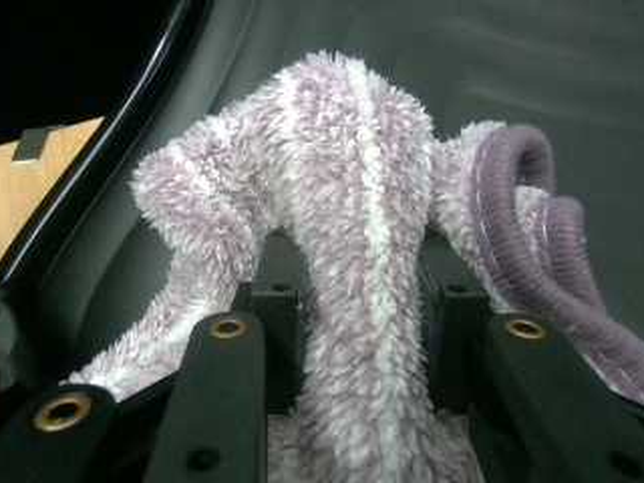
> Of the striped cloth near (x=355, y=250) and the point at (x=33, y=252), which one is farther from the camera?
That would be the point at (x=33, y=252).
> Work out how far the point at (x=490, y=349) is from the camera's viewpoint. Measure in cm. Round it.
Roughly 7 cm.
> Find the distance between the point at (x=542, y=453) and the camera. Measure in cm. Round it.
The depth is 5 cm.
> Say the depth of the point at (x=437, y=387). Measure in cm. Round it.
About 8 cm.
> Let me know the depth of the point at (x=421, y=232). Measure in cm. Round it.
Approximately 9 cm.
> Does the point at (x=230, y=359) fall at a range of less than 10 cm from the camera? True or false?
True.
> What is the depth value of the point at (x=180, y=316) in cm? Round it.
Roughly 10 cm.
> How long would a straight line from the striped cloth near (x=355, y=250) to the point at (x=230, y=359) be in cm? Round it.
Close to 3 cm.
